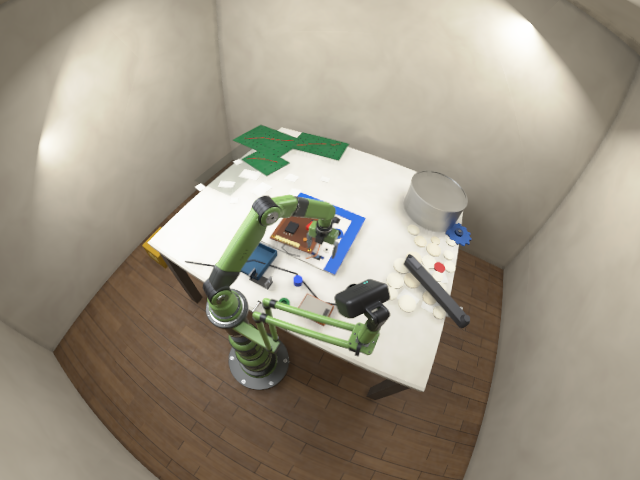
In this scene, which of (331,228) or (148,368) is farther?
(148,368)

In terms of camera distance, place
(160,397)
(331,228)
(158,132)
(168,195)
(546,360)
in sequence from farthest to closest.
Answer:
1. (168,195)
2. (158,132)
3. (160,397)
4. (546,360)
5. (331,228)

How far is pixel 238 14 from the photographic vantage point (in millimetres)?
1664

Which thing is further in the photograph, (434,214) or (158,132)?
(158,132)

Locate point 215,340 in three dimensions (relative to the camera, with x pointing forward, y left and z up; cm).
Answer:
(174.1, 76.0, -73.0)

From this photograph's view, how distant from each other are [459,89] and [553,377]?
194.2 cm

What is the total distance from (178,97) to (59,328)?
2.338m

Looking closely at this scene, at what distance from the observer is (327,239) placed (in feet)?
3.367

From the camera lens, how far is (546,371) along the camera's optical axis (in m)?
1.059

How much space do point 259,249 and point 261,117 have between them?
168.8cm

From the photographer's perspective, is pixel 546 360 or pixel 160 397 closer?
pixel 546 360

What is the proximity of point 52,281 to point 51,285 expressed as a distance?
3.7cm

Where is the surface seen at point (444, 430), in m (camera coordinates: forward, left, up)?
(1.397, -0.878, -1.344)

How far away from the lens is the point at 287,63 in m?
1.894

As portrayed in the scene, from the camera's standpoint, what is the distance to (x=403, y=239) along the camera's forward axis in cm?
148.7

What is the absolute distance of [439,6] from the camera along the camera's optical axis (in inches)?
43.49

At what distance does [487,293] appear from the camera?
83.83 inches

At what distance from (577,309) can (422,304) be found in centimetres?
105.1

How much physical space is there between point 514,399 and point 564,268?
3.143 feet

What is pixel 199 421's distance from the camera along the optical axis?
1357 millimetres

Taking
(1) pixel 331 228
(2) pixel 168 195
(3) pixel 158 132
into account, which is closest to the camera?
(1) pixel 331 228

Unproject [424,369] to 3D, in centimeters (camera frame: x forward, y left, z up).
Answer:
(102.4, -46.4, -57.5)

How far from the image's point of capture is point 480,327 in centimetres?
191.4
